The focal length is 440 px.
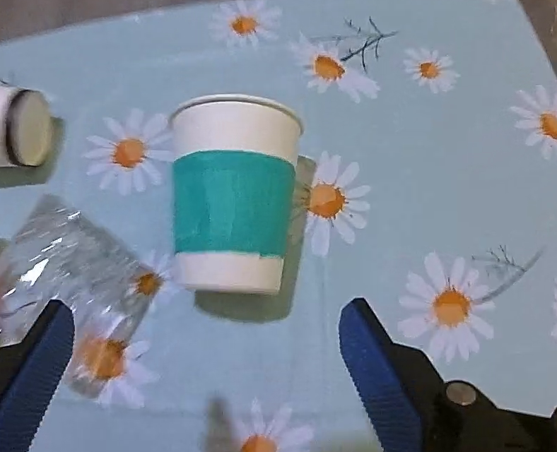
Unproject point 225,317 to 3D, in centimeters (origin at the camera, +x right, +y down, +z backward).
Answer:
(-2.9, 5.3, -24.4)

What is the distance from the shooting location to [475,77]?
0.944 feet

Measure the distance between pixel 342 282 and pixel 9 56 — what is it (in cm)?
34.9

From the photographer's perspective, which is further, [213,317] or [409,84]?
[409,84]

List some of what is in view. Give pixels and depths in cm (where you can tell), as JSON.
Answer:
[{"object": "toppled glass", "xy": [74, 265]}, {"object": "teal-banded cup", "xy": [235, 195], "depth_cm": 20.2}]

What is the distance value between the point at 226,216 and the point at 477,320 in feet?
0.52

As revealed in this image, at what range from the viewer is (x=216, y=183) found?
7.94 inches

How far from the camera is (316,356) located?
23.5 centimetres

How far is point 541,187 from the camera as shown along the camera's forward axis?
258 mm

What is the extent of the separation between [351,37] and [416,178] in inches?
4.79

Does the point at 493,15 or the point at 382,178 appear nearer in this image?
the point at 382,178

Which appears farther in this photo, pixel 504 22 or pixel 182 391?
pixel 504 22

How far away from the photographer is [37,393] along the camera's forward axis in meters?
0.08

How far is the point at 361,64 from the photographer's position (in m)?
0.29

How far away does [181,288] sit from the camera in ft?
0.82

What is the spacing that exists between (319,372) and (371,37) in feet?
0.78

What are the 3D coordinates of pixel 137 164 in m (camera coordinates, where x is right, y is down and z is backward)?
(-0.094, -0.041, -0.278)

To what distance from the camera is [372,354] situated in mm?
99
